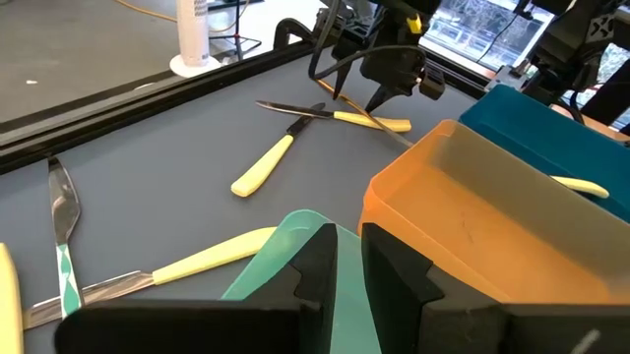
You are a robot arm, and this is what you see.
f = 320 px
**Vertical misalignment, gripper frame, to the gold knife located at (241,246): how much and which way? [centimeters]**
down: 9.0cm

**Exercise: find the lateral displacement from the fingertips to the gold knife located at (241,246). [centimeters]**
left: 7.6cm

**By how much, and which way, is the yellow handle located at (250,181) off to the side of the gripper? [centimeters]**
left: 7.9cm

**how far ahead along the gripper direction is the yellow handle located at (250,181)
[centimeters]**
20.4cm

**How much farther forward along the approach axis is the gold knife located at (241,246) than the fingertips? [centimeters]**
13.9cm

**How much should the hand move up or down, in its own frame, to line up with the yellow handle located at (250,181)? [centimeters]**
down: 5.5cm

